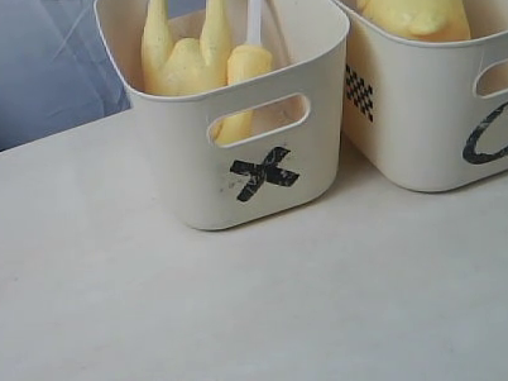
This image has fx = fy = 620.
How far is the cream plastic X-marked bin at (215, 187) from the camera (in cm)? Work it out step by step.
True span ≈ 16.4 cm
Edge pixels: (133, 108), (341, 108)
Span in pixels = 341 - 133 = 208 px
Distance from the camera = focal length × true span / span in pixels = 620 × 16.4 / 208 = 48.9 cm
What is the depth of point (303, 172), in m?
0.514
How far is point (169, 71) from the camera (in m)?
0.578
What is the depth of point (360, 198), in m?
0.542
